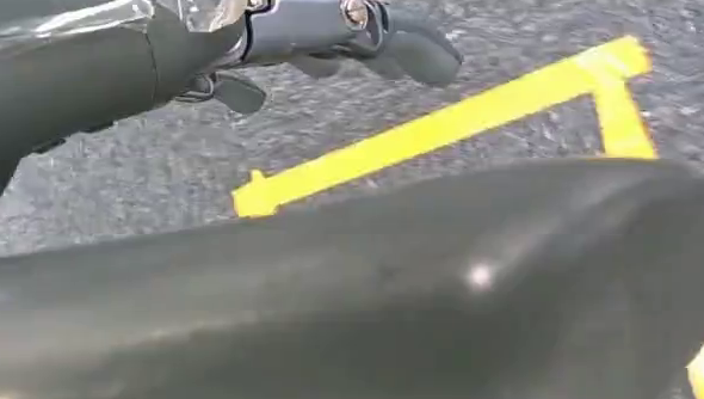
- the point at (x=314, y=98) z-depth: 62.2cm
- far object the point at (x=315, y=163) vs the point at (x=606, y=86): the point at (x=315, y=163)
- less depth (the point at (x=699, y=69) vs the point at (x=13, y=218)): the point at (x=699, y=69)
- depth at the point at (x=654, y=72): 49.3cm
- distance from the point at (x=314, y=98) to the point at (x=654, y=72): 35.9cm
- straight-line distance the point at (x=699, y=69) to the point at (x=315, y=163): 40.4cm
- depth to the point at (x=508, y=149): 54.5cm
